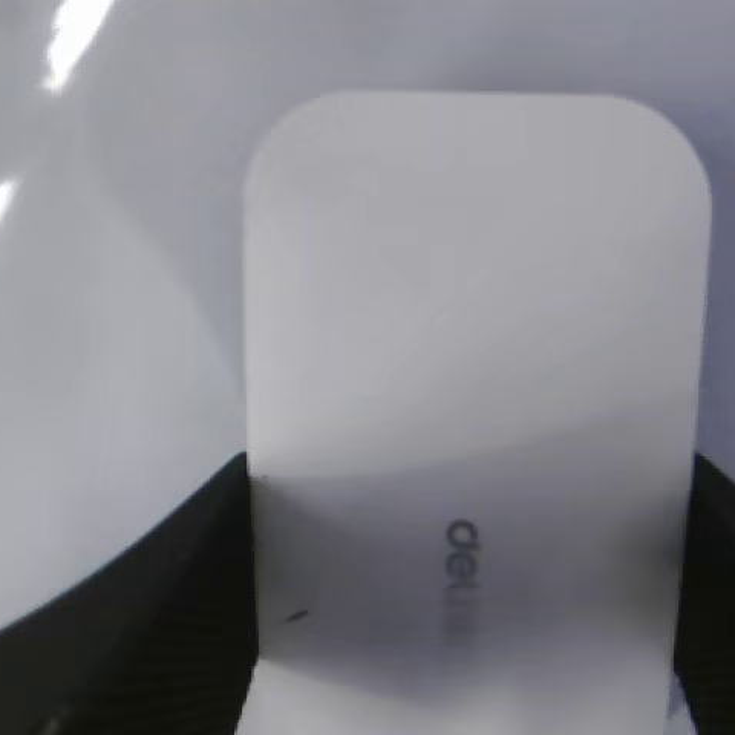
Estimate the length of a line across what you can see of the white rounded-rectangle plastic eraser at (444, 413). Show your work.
Real size ≈ 5.9 cm
Endpoints: (249, 412), (694, 415)
Size in pixels = √((694 − 249)² + (415 − 412)²) = 445 px
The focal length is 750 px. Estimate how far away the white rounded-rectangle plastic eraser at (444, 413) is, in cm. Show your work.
Distance from the camera = focal length × real size / size in pixels = 750 × 5.9 / 445 = 9.9 cm
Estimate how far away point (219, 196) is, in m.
0.140
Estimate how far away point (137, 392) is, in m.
0.153
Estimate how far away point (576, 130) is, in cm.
9.2
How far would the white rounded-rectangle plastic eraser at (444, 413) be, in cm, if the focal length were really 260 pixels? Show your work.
Distance from the camera = focal length × real size / size in pixels = 260 × 5.9 / 445 = 3.4 cm
